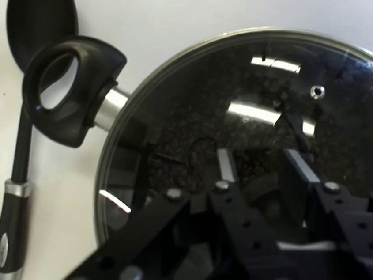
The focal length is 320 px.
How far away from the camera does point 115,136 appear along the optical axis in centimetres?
23.3

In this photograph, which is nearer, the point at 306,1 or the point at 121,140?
the point at 121,140

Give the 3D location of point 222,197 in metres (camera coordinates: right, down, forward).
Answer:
(0.014, 0.021, 0.120)

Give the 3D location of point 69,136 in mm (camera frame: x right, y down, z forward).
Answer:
(-87, -3, 245)

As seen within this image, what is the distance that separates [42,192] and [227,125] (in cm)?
23.3

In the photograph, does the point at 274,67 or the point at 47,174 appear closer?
the point at 274,67

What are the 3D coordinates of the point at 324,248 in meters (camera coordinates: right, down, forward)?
(0.042, 0.033, 0.098)

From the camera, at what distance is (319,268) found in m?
0.09

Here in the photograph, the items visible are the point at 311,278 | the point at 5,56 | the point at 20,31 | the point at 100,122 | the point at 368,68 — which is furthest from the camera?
the point at 5,56

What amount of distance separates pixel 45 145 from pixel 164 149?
17.4 cm

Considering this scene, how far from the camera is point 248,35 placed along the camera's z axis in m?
0.22

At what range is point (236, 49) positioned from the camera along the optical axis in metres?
0.23

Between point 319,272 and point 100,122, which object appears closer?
point 319,272

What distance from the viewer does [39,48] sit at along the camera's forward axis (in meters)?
0.32

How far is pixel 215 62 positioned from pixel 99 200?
129 mm

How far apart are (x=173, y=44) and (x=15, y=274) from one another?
0.29 metres

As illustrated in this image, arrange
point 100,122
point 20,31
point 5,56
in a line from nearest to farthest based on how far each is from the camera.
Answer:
point 100,122, point 20,31, point 5,56

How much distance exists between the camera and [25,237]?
13.95 inches

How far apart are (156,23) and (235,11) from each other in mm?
81

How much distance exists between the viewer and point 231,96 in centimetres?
23.0

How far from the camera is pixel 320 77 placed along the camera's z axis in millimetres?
223

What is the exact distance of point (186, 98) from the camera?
23.5 centimetres

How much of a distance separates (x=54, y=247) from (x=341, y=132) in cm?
31.1
